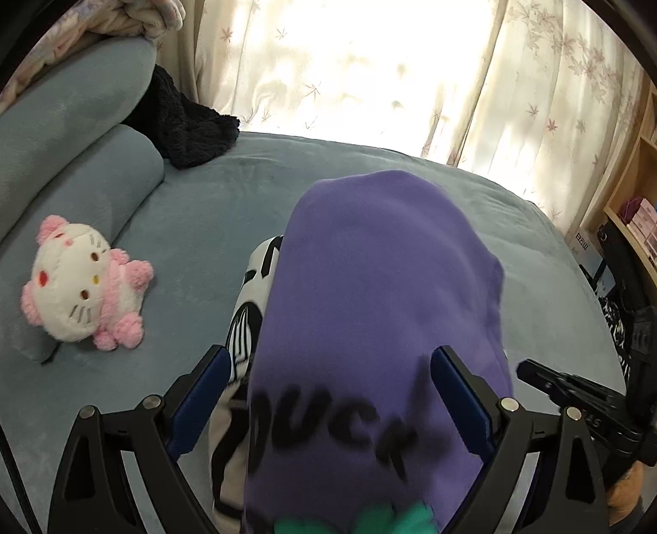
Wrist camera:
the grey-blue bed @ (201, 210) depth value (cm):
54.6
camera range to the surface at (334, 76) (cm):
71.8
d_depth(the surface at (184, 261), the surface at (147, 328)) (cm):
10.0
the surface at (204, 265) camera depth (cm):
44.4
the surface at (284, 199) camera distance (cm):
60.5
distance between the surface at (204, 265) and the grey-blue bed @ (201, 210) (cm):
17.5
